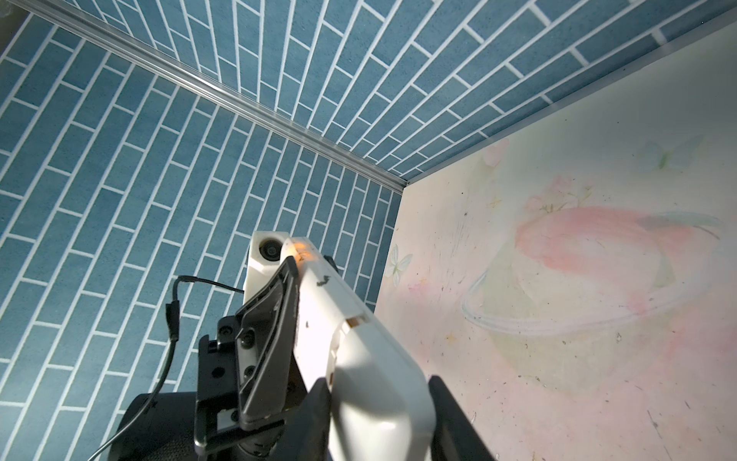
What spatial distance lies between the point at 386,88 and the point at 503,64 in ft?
0.635

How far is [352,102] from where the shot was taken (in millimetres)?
537

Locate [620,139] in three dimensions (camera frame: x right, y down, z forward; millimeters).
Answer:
(276, -108, 292)

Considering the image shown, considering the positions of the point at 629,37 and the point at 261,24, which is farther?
the point at 261,24

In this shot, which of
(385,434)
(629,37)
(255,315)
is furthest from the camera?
(629,37)

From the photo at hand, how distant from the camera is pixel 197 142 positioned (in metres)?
0.591

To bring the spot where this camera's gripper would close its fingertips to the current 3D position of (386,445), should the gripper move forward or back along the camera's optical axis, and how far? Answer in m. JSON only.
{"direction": "back", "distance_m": 0.021}

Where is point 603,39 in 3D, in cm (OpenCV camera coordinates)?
(27.4, -22.8, 31.3)

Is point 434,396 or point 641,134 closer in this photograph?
point 434,396

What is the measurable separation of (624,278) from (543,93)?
0.949 feet

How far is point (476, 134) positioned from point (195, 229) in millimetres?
633

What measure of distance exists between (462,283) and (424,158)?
344mm

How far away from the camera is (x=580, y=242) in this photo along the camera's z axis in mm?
296

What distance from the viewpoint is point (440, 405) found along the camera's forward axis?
0.254ft

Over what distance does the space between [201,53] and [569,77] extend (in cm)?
65.9

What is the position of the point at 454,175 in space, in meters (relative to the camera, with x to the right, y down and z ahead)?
(0.168, -0.130, 0.549)

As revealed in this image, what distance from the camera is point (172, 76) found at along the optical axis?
0.571m

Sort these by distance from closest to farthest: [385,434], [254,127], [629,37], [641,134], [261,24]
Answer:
[385,434]
[641,134]
[629,37]
[261,24]
[254,127]

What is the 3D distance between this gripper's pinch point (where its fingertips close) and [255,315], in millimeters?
106

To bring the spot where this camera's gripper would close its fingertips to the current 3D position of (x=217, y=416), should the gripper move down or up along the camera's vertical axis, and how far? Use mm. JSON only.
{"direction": "down", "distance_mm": 44}

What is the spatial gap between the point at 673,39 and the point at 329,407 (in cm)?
48.9

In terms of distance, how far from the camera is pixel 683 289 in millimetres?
215

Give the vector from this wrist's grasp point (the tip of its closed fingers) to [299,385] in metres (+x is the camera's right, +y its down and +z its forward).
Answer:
(-0.045, 0.030, 0.062)

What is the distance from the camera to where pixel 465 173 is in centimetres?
51.6

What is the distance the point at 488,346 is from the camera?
358 mm

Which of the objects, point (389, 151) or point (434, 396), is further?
point (389, 151)

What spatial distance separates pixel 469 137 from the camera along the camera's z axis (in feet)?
1.766
